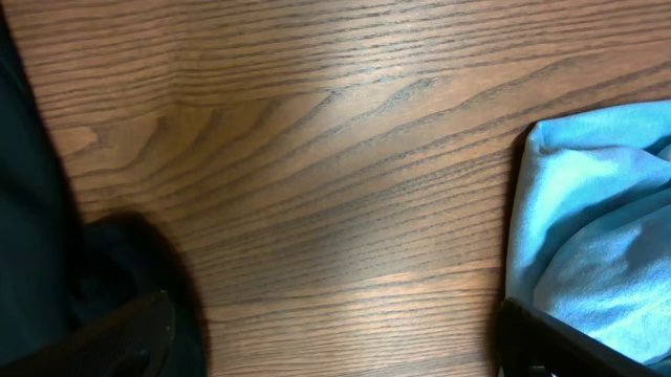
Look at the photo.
1. To center the gripper on the large black garment near (78,268), go left or right?
left
2. Would the gripper have to move left or right to meet the pale blue cloth near (588,272)?
right
3. how far do I still have to push forward to be even with the large black garment near (78,268)
0.072 meters
4. how far forward along the gripper's axis is the pale blue cloth near (588,272) relative to the finger tips
0.072 meters
